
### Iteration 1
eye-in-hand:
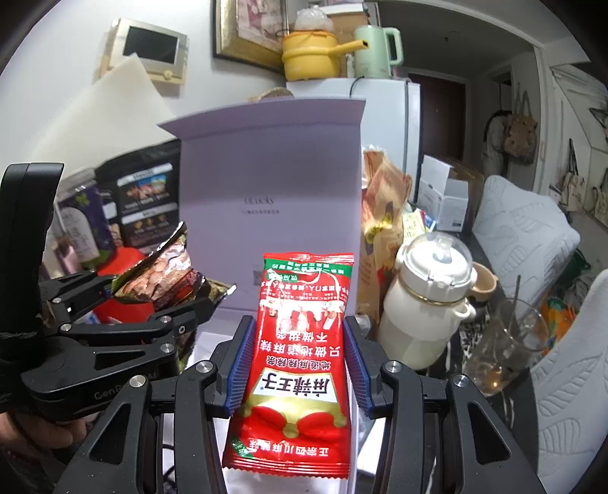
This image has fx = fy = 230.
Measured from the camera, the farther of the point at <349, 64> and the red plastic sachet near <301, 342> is the point at <349, 64>.
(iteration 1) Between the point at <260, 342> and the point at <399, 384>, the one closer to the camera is the point at <399, 384>.
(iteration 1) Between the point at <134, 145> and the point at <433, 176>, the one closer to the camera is the point at <134, 145>.

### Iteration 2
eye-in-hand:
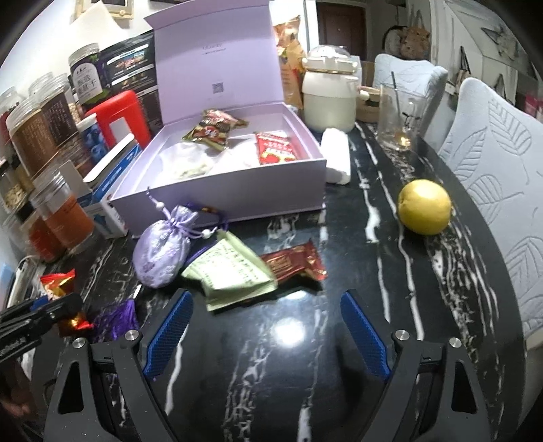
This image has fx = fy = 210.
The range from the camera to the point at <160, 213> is 0.188 metres.

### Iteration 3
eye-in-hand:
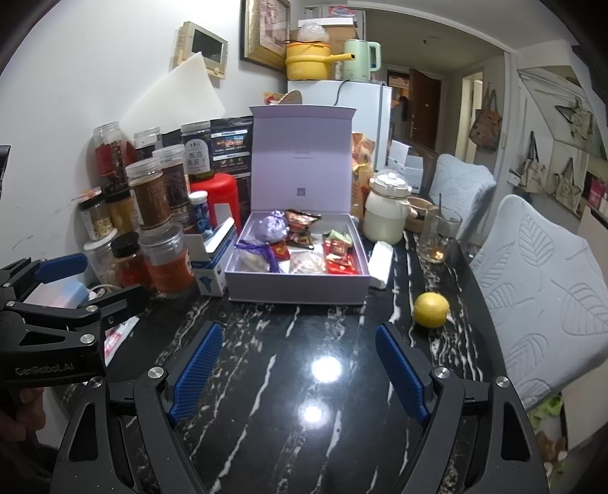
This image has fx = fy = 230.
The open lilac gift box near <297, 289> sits 0.348 metres from the camera.
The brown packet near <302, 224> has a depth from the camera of 0.468 metres.
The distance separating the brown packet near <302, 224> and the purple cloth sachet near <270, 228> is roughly 0.073 metres.
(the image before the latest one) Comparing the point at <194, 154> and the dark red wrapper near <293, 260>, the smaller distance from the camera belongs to the dark red wrapper near <293, 260>.
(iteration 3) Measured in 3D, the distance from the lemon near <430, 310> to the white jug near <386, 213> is 0.233 metres.
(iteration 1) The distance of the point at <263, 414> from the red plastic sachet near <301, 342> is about 0.039 metres.
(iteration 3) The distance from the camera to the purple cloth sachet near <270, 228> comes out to 0.426 metres.
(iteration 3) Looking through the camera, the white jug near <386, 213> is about 0.455 metres away.
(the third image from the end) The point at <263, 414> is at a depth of 0.082 metres.
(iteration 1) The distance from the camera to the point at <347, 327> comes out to 0.109 metres.
